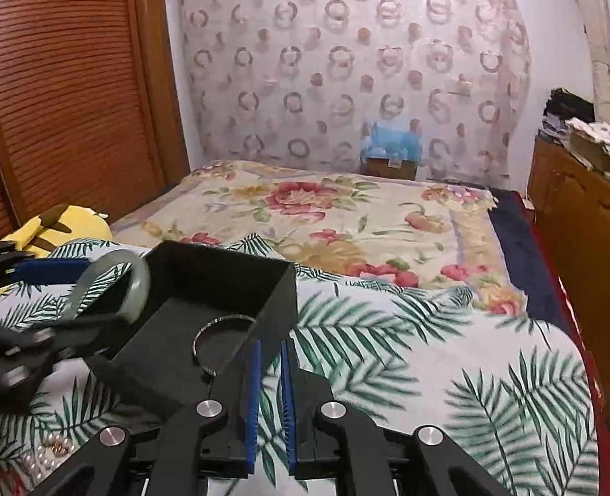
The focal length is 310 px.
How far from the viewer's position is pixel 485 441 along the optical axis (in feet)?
0.487

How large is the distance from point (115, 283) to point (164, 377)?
0.083 m

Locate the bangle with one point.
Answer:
(138, 284)

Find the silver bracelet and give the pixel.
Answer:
(204,335)

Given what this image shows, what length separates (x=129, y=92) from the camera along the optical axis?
1.023 metres

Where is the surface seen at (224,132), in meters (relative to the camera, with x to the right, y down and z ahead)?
(-0.569, -0.853, 2.134)

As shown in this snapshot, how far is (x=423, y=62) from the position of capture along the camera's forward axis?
156.6cm

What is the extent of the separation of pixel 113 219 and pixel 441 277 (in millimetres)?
1151

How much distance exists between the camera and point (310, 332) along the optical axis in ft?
0.787

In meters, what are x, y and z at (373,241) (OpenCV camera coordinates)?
(0.197, -0.020, 0.892)

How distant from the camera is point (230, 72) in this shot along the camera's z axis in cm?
187.7

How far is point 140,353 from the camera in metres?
0.216

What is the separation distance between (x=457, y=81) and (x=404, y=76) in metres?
0.337

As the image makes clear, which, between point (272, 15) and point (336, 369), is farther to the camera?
point (272, 15)

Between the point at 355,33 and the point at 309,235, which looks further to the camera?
the point at 355,33

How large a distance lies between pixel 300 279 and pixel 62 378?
0.241 metres

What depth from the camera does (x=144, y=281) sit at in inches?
6.04

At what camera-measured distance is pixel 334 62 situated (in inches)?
67.45

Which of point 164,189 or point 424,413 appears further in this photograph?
point 164,189
